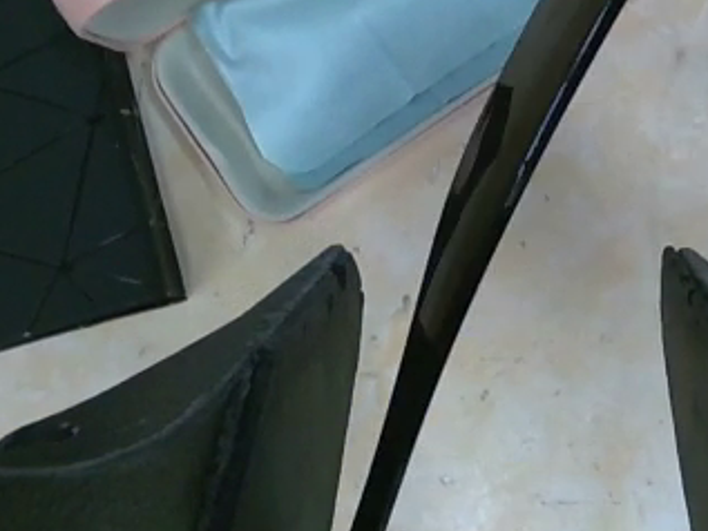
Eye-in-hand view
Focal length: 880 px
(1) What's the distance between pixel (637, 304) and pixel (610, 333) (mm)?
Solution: 13 millimetres.
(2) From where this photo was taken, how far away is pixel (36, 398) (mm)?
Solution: 288 millimetres.
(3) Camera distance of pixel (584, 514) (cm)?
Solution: 27.5 centimetres.
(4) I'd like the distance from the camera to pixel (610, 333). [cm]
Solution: 27.3 centimetres.
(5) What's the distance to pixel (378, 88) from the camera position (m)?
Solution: 0.273 metres.
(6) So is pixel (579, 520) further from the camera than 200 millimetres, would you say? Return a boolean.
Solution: True
